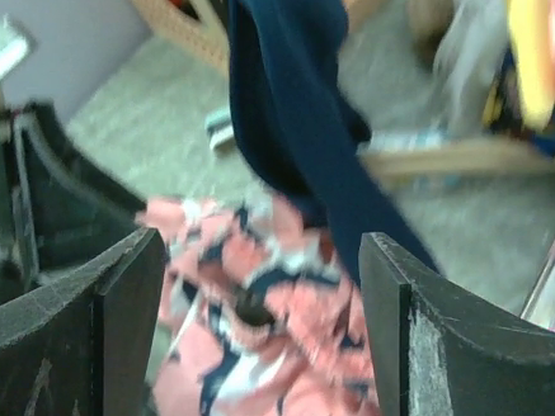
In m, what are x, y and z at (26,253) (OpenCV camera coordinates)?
(-0.157, 0.028, 0.347)

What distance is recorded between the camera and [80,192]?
14.01 inches

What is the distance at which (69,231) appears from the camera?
0.361 metres

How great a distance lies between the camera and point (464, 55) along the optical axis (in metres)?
0.558

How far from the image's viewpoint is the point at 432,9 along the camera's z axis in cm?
63.9

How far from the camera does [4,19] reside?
1.113ft

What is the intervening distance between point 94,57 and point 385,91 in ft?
1.538

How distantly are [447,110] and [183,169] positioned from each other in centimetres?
33.9

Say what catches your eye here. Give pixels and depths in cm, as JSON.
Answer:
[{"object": "shorts", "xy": [268, 379], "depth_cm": 48.6}]

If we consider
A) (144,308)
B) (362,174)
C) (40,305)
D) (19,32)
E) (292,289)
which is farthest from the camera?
(292,289)

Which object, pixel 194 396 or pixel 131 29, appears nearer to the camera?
pixel 194 396

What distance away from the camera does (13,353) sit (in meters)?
0.069

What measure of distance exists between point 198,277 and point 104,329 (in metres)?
0.418

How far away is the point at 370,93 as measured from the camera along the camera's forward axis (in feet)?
2.239

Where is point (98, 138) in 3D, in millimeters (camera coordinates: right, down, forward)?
(-263, -102, 807)

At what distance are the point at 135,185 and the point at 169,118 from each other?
111mm

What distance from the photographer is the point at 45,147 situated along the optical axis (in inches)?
13.34

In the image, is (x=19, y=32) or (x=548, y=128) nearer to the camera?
(x=19, y=32)
